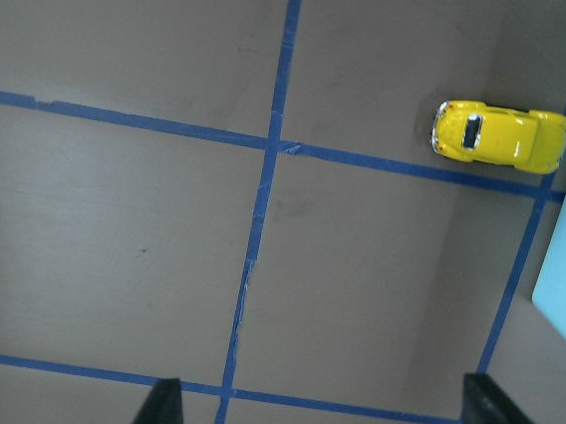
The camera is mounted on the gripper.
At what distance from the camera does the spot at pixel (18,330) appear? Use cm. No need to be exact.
about 42 cm
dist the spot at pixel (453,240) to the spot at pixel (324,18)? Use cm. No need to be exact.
about 22 cm
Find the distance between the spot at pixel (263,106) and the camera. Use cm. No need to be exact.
about 37 cm
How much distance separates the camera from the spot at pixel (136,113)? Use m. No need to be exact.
about 0.37 m
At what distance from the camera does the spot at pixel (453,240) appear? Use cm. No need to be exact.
about 41 cm
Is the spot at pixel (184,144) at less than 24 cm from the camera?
no
